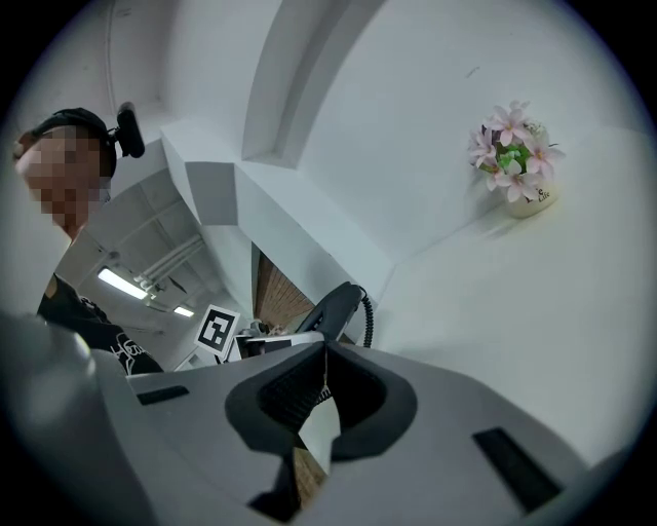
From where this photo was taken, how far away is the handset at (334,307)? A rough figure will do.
22cm

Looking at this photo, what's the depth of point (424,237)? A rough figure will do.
45cm

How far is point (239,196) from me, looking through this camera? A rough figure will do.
61cm

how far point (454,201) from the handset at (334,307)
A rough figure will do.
43cm

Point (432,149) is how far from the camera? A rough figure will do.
30cm

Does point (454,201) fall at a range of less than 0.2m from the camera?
no

